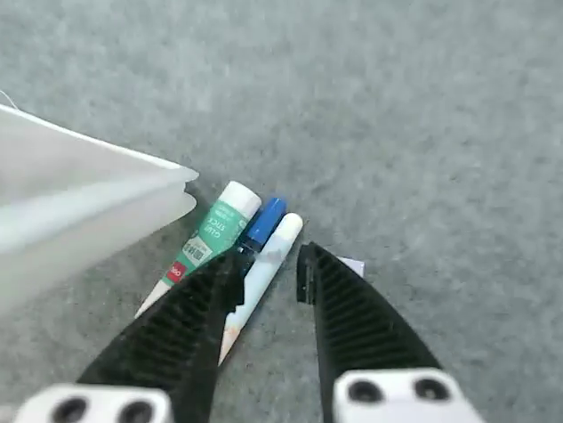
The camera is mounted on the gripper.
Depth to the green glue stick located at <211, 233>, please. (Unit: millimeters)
The green glue stick located at <211, 233> sits about 193 mm away.
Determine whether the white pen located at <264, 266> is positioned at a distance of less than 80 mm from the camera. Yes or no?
no
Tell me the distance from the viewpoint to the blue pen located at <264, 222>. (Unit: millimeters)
I'd estimate 203 mm.
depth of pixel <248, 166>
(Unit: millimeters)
Its depth is about 219 mm.
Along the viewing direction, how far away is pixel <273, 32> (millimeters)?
237 mm from the camera.
